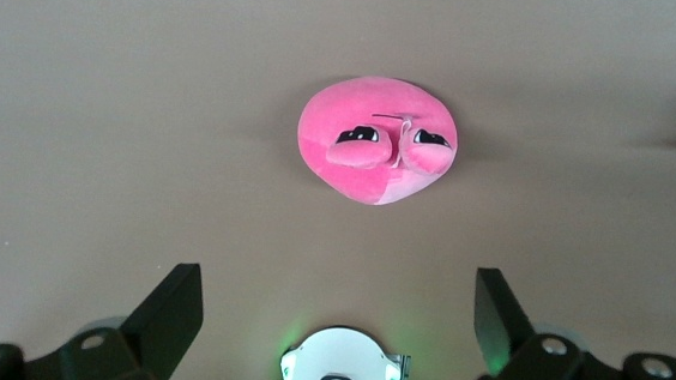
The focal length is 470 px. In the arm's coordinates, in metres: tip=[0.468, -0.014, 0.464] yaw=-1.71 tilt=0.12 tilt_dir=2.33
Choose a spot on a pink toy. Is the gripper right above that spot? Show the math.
Pink toy: pixel (376, 137)
Where the gripper would land: (379, 130)
Offset right in the image ≈ -0.002 m
Offset up in the image ≈ -0.004 m
Image right, in the arm's axes = (cos(yaw), sin(yaw)) = (cos(-1.71), sin(-1.71)) = (-0.139, -0.990)
Image up, in the arm's axes = (-sin(yaw), cos(yaw)) = (0.990, -0.139)
Move = offset right × image right + offset up × image up = -0.002 × (-0.139, -0.990) + (-0.004) × (0.990, -0.139) = (-0.004, 0.003) m
Goal = tip + move = (0.468, -0.014) + (-0.004, 0.003) = (0.464, -0.011) m
Length of the move = √((-0.004)² + 0.003²) = 0.005 m
Lined up (within 0.02 m)? 0.005 < 0.02, so yes
